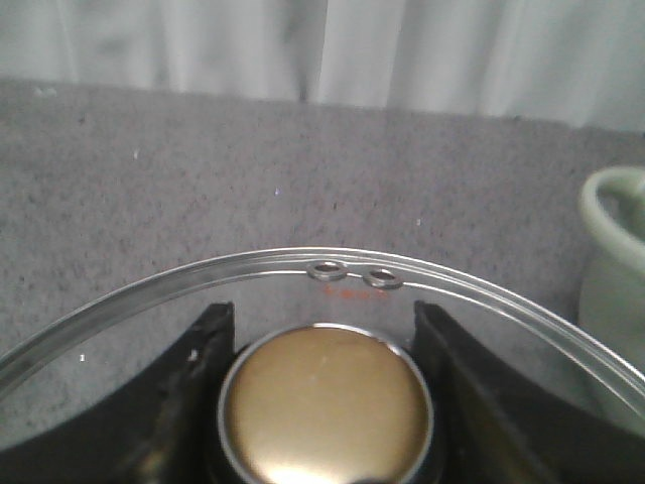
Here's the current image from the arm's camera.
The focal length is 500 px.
Looking at this photo, what's the depth of point column 226, row 235, in millimeters? No need to be exact.
Approximately 370 mm.
Is the separation between point column 563, row 337 and the camera under 90 mm?
No.
I need to know: is point column 415, row 378 over 120 mm from the camera?
No.
Point column 563, row 337 to point column 565, row 390, how far, in millimeters? No need to be exact.
Approximately 105 mm.
Which is more close to camera, point column 551, row 280 or point column 66, row 104?
Point column 551, row 280.
Is it more than 45 mm from the camera to point column 386, row 341?
Yes.
